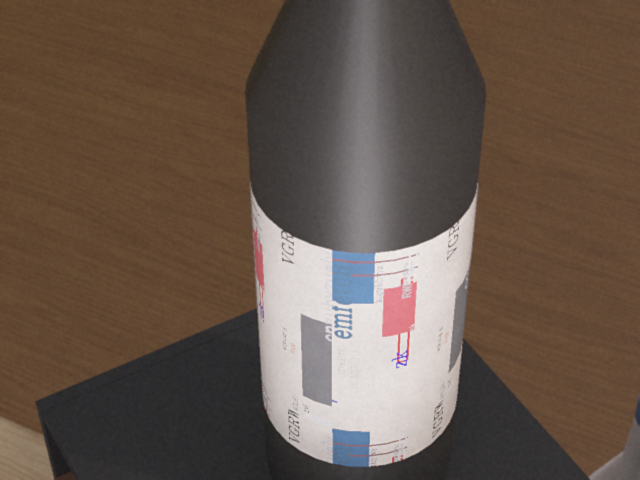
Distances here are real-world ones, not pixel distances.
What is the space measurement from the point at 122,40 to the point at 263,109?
2.353m

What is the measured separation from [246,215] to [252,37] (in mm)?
540

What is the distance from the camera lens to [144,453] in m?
0.544

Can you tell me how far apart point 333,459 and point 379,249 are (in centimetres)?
11.0

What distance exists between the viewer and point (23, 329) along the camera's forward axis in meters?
2.112

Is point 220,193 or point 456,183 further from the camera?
point 220,193

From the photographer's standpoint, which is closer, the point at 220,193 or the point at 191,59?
the point at 220,193

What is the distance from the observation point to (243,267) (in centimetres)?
221.1

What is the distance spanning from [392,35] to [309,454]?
183 mm

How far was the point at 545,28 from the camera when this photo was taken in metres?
2.712

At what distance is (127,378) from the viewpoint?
22.58 inches

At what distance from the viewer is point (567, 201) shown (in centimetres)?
232.5

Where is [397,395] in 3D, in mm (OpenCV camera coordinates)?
(27, 55, 464)

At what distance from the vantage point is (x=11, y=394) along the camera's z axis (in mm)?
2014

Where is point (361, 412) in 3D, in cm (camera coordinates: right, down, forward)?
(1.5, 6.1, 46.7)

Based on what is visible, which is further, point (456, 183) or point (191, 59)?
point (191, 59)

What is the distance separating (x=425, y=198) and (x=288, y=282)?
6.0cm

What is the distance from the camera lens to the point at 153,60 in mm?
2642

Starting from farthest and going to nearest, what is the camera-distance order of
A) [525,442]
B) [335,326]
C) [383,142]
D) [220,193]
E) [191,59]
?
[191,59] > [220,193] > [525,442] > [335,326] > [383,142]

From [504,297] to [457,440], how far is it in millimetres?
1626

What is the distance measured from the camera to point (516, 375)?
203.4 cm

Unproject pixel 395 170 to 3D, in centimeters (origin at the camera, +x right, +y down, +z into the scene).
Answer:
(2.2, -2.1, 39.1)

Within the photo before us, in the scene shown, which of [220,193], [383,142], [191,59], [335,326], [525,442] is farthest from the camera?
[191,59]
